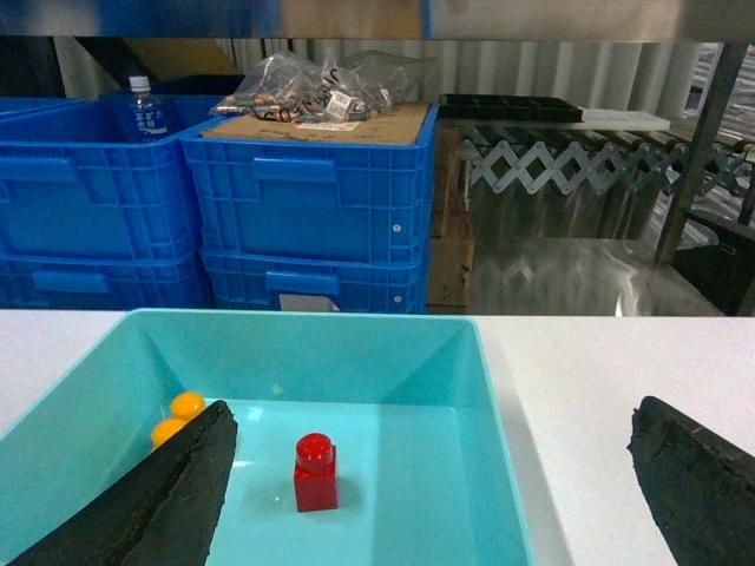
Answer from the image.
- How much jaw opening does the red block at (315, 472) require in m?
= 0.031
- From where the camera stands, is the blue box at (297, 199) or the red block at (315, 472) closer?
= red block
